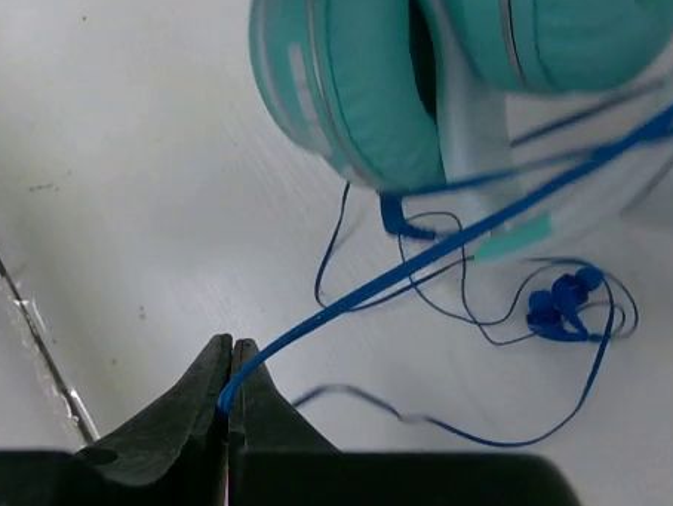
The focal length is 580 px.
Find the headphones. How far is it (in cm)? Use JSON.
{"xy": [555, 8], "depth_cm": 11.8}
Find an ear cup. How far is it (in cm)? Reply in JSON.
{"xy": [329, 57], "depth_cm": 13.6}
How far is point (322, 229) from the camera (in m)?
0.340
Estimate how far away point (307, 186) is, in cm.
34.4
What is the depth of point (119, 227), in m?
0.398
